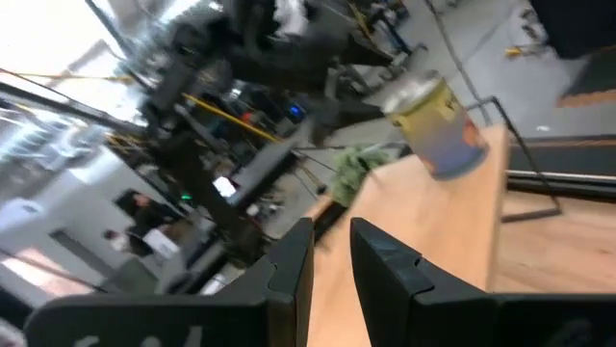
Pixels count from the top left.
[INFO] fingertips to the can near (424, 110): right 10 centimeters, up 1 centimeter, forward 20 centimeters
